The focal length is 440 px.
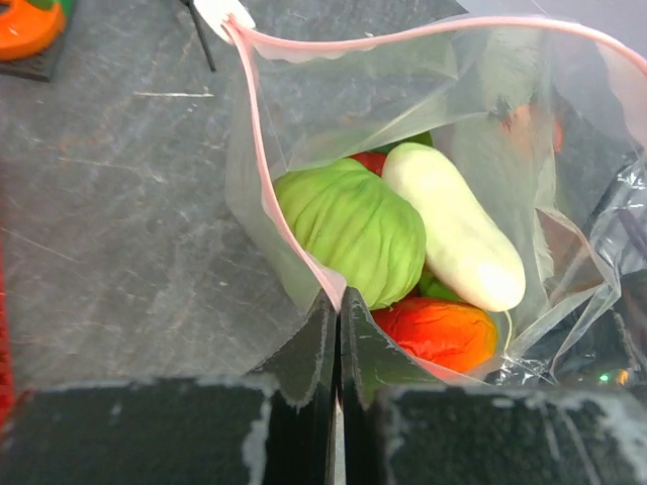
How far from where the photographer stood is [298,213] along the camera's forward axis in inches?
8.98

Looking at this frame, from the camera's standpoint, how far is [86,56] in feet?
1.34

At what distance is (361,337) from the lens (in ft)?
0.33

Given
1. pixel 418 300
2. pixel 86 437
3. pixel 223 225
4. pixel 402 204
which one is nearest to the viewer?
pixel 86 437

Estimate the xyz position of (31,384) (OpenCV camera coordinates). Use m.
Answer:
(-0.203, 0.099, 0.312)

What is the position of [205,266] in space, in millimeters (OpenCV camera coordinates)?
(-97, 20, 367)

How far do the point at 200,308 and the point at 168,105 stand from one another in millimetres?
193

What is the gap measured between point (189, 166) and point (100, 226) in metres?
0.09

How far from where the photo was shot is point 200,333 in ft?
1.14

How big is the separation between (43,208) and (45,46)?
0.15 metres

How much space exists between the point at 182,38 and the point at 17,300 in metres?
0.28

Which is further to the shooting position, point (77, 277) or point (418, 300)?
point (77, 277)

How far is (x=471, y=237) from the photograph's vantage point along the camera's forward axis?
24.3 centimetres

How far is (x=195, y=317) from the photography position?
35.1 cm

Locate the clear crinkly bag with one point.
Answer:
(557, 202)

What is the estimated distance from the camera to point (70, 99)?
1.284 ft

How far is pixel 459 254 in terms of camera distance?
9.57 inches

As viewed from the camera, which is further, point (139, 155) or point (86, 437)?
point (139, 155)
